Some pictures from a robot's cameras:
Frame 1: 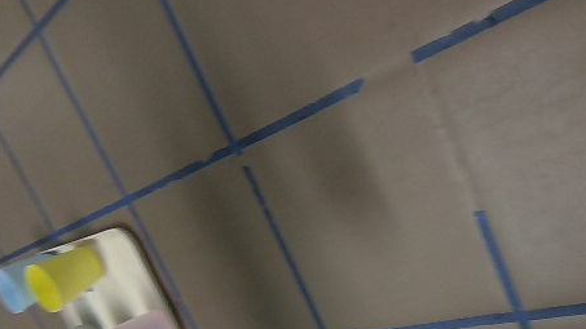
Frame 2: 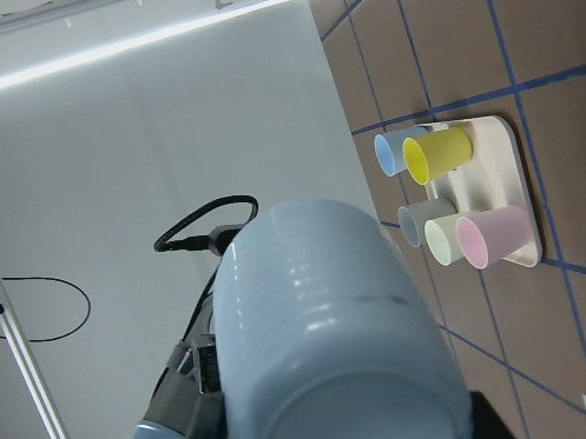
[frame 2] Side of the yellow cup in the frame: right.
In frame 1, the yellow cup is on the left.
